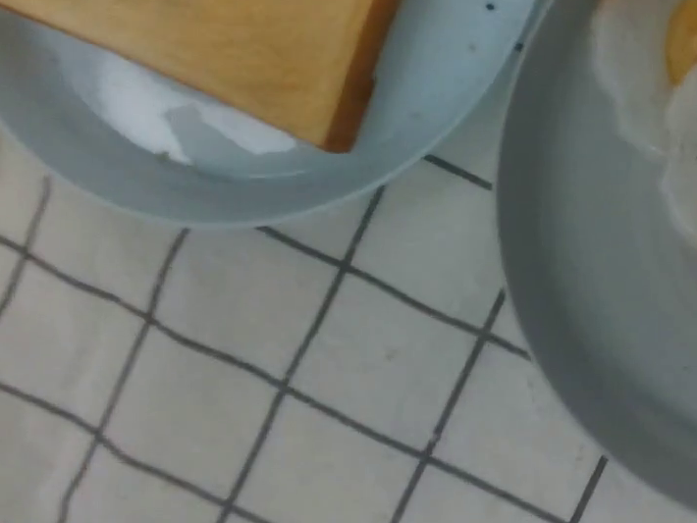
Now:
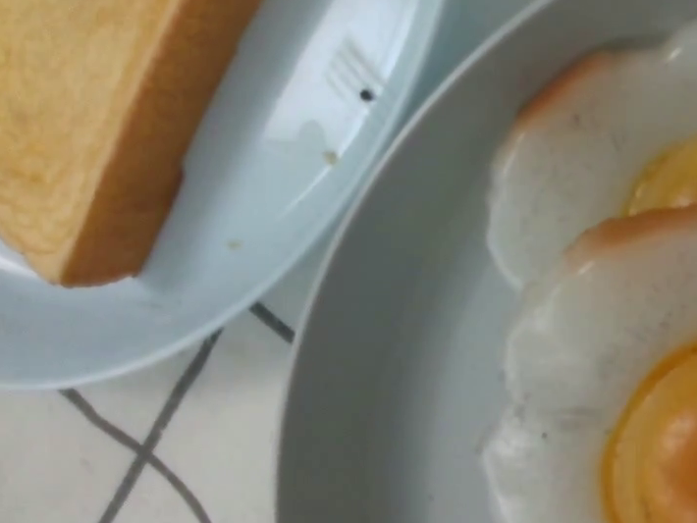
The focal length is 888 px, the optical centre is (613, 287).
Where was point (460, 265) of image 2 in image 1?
[571, 90]
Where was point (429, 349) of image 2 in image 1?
[559, 146]
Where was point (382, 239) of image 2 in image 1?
[527, 78]
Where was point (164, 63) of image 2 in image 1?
[375, 0]
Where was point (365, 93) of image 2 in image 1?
[489, 6]
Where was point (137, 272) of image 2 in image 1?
[352, 144]
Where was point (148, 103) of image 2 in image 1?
[366, 26]
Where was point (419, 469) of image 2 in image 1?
[563, 223]
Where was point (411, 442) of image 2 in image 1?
[556, 207]
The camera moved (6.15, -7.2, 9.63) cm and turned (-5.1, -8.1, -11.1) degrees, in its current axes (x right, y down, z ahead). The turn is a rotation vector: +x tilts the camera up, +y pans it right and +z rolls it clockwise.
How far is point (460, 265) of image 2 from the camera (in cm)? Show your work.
Match in image 1: (571, 90)
Lens distortion: small
Corrected for the turn = (571, 90) rotated by (5.1, 8.1, 11.1) degrees = (744, 12)
Disparity in x = 744 - 460 = 284 px
Pixels from centre = 744 - 613 = 131 px
Depth = (focal length * move right - pixels from centre * move ahead) / disparity = (888 * 6.15 - 131 * 9.63) / 284 = (5461.2 - 1261.53) / 284 = 4199.67 / 284 = 14.8 cm
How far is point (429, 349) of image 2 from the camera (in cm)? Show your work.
Match in image 1: (559, 146)
Lens distortion: small
Corrected for the turn = (559, 146) rotated by (5.1, 8.1, 11.1) degrees = (721, 68)
Disparity in x = 721 - 429 = 292 px
Pixels from centre = 721 - 613 = 108 px
Depth = (focal length * move right - pixels from centre * move ahead) / disparity = (888 * 6.15 - 108 * 9.63) / 292 = (5461.2 - 1040.04) / 292 = 4421.16 / 292 = 15.1 cm
